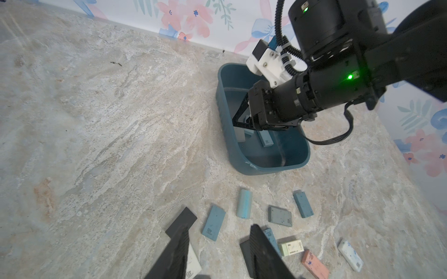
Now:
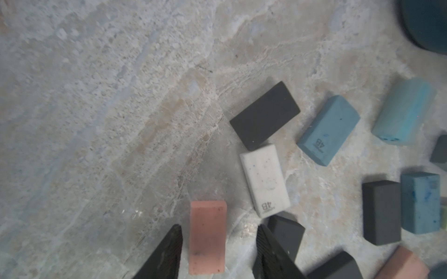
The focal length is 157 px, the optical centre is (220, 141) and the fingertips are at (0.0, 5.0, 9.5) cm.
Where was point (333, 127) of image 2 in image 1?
[214, 220]
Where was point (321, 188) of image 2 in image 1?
[219, 254]
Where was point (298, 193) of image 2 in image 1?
[207, 261]
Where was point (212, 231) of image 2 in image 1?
out of view
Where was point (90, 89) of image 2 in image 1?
[91, 237]
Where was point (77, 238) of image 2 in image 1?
out of view
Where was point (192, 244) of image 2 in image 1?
out of view
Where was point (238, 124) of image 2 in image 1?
[169, 232]
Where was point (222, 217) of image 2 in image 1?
out of view
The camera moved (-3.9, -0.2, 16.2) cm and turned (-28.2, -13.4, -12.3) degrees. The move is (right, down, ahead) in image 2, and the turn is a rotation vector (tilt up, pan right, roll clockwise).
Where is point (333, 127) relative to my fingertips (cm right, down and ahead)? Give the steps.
Match in image 1: (214, 220)
Lens distortion: small
With the camera's turn undone = (214, 220) rotated by (28.2, 13.4, 12.3) degrees = (243, 139)
Shift in x = 243 - 333 = -90 px
Pixels from centre = 243 - 220 = 23 px
Depth = (focal length * move right - pixels from centre * move ahead) / shift = (157 * (-3.9) - 23 * 16.2) / (-90) = (-612.3 - 372.6) / (-90) = -984.9 / (-90) = 10.9 cm
Right of the camera = (x - centre x) * depth / focal length = (333 - 220) * 10.9 / 157 = 7.8 cm
Down from the camera = (y - centre y) * depth / focal length = (127 - 141) * 10.9 / 157 = -1.0 cm
Offset = (right, down, depth) - fingertips = (7.8, -1.0, 10.9) - (0.0, 5.0, 9.5) = (7.8, -6.0, 1.4) cm
Would closing now pinch that exact spot? no
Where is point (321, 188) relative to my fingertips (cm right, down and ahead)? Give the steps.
Match in image 1: (219, 254)
Lens distortion: small
With the camera's turn undone = (219, 254) rotated by (28.2, 13.4, 12.3) degrees = (241, 164)
Shift in x = 241 - 321 = -80 px
Pixels from centre = 241 - 220 = 21 px
Depth = (focal length * move right - pixels from centre * move ahead) / shift = (157 * (-3.9) - 21 * 16.2) / (-80) = (-612.3 - 340.2) / (-80) = -952.5 / (-80) = 11.9 cm
Right of the camera ~ 7.7 cm
Down from the camera ~ 3.3 cm
Offset = (right, down, depth) - fingertips = (7.7, 3.3, 11.9) - (0.0, 5.0, 9.5) = (7.7, -1.7, 2.4) cm
Would closing now pinch that exact spot? no
